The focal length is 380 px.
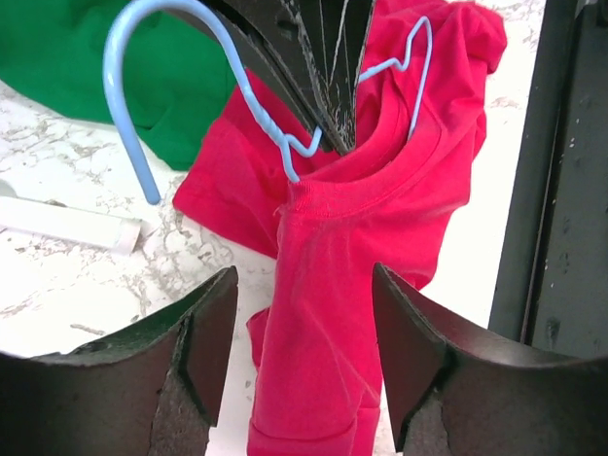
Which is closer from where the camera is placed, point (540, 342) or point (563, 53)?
point (540, 342)

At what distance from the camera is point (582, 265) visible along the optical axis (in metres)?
0.32

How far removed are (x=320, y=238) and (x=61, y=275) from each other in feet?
1.05

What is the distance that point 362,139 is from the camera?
1.056 ft

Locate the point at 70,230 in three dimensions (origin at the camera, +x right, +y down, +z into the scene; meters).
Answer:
(-0.224, 0.003, 0.366)

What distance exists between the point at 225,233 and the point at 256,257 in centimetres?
3.7

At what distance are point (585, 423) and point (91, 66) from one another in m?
0.47

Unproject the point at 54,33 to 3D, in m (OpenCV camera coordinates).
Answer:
(-0.259, -0.202, 0.395)

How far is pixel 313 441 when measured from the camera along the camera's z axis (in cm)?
19.3

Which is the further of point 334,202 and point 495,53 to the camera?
point 495,53

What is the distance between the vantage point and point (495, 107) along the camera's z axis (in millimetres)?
363

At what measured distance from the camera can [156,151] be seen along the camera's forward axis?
0.38m

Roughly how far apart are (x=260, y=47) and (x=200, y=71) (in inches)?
11.27

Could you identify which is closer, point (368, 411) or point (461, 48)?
point (368, 411)

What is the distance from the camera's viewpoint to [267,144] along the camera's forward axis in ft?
1.22

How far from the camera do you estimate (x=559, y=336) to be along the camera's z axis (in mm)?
306

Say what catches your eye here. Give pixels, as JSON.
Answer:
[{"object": "hanger", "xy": [123, 100]}, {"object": "t-shirt", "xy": [350, 217]}]

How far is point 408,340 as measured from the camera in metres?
0.10
